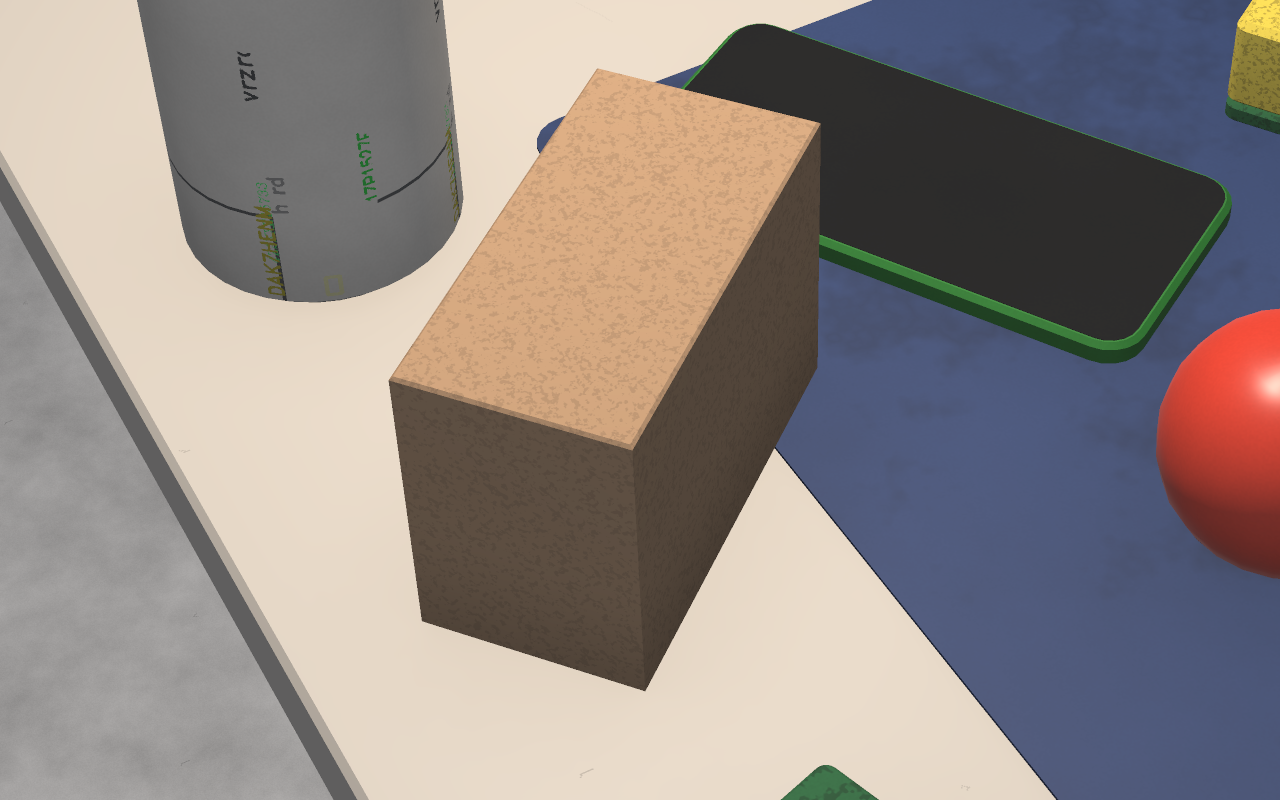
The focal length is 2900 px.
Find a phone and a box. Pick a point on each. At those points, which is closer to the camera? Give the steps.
Phone: at (981, 196), depth ≈ 79.8 cm
Box: at (612, 375), depth ≈ 64.6 cm
Comparison: 64.6 < 79.8
Closer to the camera: box
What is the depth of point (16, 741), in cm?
174.7
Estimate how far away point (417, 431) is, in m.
0.657
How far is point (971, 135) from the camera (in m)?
0.815
